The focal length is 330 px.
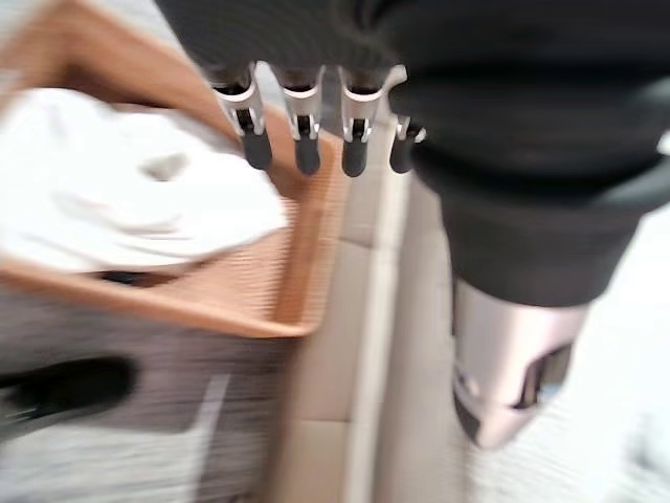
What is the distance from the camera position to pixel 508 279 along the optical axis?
85 mm

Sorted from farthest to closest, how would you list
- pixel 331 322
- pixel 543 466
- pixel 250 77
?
pixel 331 322, pixel 543 466, pixel 250 77

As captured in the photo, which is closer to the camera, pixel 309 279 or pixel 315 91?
pixel 315 91

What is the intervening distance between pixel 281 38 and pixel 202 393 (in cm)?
56.6

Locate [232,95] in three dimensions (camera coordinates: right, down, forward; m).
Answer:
(-0.039, -0.062, 0.118)

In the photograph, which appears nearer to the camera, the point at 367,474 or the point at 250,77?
the point at 250,77

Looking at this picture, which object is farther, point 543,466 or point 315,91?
point 543,466

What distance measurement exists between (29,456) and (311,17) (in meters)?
0.594

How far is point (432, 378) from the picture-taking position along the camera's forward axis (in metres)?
0.359

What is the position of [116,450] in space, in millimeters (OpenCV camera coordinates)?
(-315, 252, 459)

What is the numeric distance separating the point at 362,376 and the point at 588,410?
0.757 feet

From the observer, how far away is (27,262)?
0.967ft

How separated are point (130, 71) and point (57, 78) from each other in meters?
0.084

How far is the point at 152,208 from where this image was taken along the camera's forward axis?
14.12 inches

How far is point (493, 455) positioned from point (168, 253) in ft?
1.287

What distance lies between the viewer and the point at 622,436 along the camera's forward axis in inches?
12.64

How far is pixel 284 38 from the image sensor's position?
6.7 cm

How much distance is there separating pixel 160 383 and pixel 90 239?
270mm

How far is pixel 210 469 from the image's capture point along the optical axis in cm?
51.4

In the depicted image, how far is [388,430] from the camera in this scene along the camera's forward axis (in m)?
0.370

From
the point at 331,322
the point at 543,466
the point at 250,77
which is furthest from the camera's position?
the point at 331,322

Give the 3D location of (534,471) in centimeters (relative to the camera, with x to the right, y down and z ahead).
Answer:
(16.9, 17.6, 28.7)

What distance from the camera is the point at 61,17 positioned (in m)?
0.331
